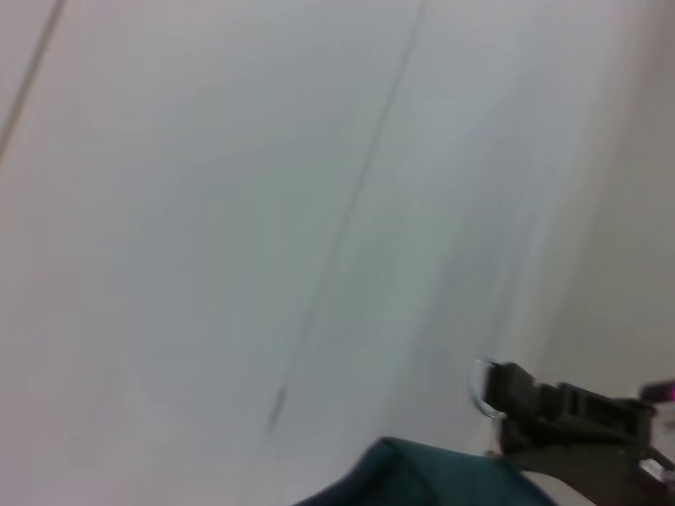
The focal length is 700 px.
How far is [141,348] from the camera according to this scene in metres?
0.505

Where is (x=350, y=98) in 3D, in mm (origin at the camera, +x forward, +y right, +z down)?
(633, 12, -139)

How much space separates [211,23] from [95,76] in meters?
0.099

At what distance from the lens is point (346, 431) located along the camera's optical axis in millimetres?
828

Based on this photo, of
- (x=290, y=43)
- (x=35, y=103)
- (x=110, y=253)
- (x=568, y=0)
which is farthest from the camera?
(x=568, y=0)

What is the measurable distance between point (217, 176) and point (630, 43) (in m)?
1.130

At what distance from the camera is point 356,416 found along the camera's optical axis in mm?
837

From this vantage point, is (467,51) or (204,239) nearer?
(204,239)

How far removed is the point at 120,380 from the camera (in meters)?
0.497

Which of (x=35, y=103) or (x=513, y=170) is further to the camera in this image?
(x=513, y=170)

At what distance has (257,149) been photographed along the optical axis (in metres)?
0.548

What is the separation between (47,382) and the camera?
1.459 feet

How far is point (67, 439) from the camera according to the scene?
472mm

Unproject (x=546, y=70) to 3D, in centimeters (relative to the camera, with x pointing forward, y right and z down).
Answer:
(102.7, 30.2, -26.4)

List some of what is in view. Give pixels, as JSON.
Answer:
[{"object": "bag", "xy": [432, 490]}]

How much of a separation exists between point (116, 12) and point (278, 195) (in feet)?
0.698

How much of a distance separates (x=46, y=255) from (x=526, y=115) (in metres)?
0.772

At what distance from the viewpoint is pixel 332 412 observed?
2.567 ft
